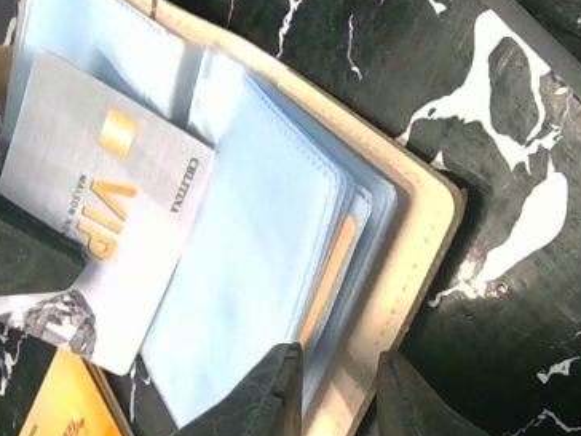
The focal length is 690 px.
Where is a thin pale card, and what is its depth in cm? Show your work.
Pixel: (104, 166)
Opposite edges: (0, 180), (181, 253)
Apparent size = sqrt((181 - 0)**2 + (253 - 180)**2) = 195 px
Real size ~ 5.4 cm
Distance from the camera = focal length * real size / apparent size = 690 * 5.4 / 195 = 19.1 cm
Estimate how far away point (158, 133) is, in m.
0.177
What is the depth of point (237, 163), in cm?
16.5
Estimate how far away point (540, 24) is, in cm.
12.6
